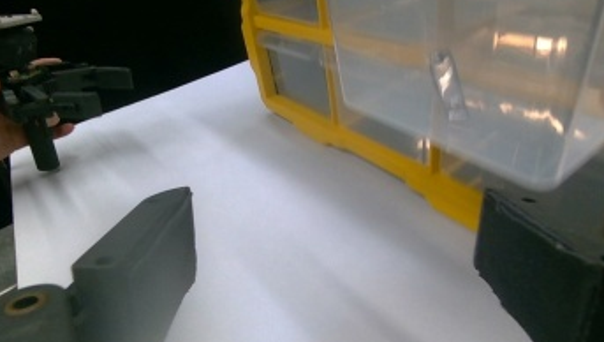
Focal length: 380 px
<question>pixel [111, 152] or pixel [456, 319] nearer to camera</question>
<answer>pixel [456, 319]</answer>
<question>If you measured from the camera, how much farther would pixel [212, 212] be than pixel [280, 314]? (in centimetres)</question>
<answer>about 10.0 centimeters</answer>
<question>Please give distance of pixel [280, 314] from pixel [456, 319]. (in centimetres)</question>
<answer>about 10.8 centimeters</answer>
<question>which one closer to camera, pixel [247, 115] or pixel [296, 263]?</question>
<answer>pixel [296, 263]</answer>
